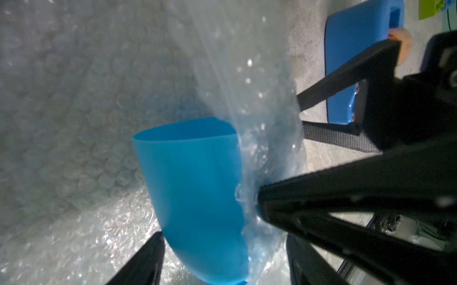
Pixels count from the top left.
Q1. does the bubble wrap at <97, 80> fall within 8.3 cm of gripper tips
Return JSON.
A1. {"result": false}

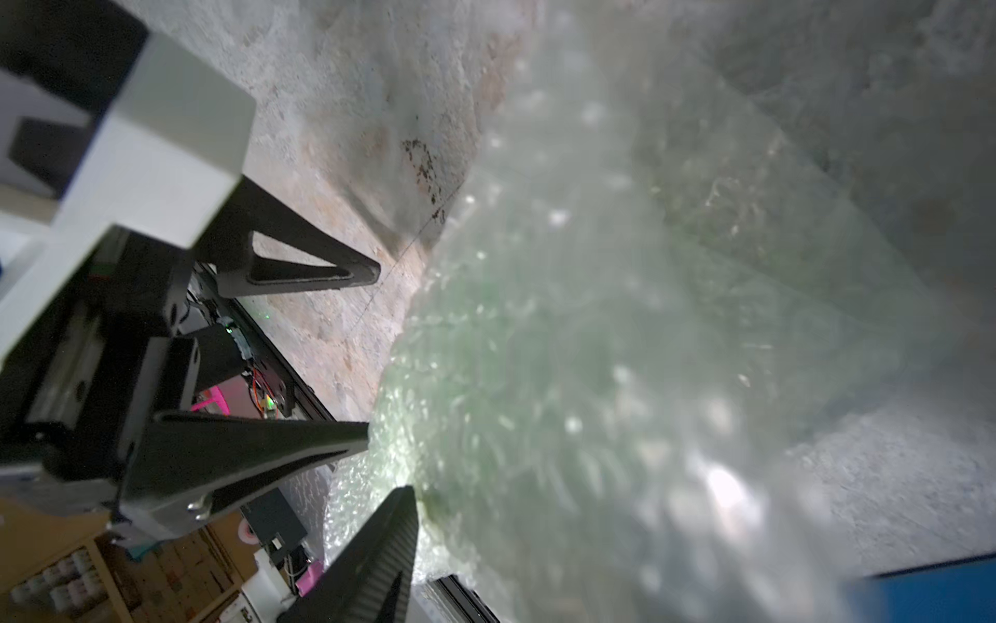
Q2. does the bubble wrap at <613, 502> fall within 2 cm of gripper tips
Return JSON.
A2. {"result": false}

